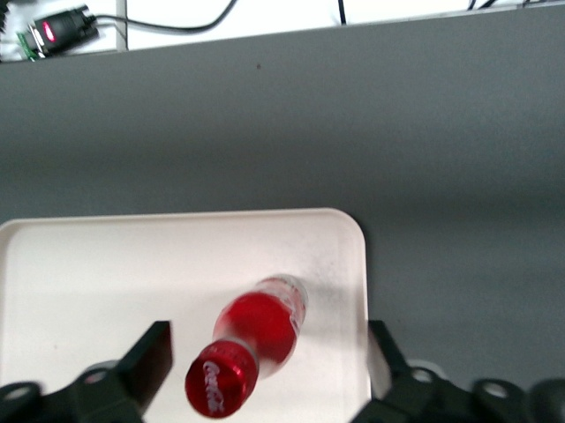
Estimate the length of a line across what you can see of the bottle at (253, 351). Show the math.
Physical span ≈ 4.6 cm
Edges: (219, 316), (273, 372)
Span in the image = √((273 - 219)² + (372 - 316)²) = 78 px
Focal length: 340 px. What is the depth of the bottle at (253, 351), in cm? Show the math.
Depth = focal length · physical span / span in the image = 340 · 4.6 / 78 = 20.1 cm
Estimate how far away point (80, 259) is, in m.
0.341
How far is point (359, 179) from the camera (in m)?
0.322
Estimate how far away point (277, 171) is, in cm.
33.0
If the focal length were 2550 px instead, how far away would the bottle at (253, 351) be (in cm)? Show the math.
Depth = focal length · physical span / span in the image = 2550 · 4.6 / 78 = 150.4 cm
